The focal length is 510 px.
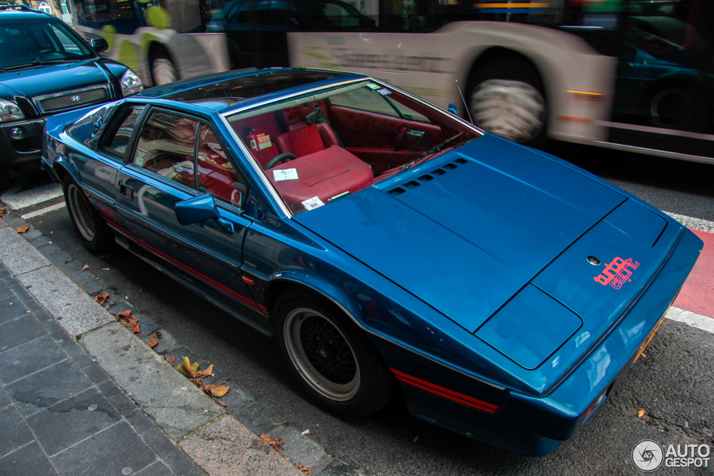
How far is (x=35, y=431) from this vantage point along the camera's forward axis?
2482 mm

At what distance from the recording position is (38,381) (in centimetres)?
283

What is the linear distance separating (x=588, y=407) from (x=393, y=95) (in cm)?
232

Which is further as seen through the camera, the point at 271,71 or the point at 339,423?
the point at 271,71

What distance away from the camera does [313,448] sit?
7.63 feet

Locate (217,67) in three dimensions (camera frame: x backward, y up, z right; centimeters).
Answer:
(-885, 293, -241)

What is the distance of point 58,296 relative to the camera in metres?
3.71

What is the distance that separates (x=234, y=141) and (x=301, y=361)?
3.87 ft

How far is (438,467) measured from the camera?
86.6 inches

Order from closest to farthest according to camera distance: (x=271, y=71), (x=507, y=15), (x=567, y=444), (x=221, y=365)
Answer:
(x=567, y=444)
(x=221, y=365)
(x=271, y=71)
(x=507, y=15)

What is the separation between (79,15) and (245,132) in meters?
10.7

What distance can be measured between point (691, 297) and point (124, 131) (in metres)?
3.84

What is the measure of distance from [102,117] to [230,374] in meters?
2.34

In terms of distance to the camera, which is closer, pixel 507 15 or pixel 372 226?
pixel 372 226

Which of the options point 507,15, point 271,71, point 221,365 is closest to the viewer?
point 221,365

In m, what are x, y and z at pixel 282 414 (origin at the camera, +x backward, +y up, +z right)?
(-2.59, -0.89, -0.38)

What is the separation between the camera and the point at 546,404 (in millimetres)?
1734

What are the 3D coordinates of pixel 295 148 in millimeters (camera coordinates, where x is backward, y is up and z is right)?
(-2992, 524, -356)

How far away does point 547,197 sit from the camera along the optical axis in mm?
2676

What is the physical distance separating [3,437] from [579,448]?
8.76ft

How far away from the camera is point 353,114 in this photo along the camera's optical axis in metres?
3.51

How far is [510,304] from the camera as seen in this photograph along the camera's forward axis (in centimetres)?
199

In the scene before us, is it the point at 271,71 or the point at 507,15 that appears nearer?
the point at 271,71
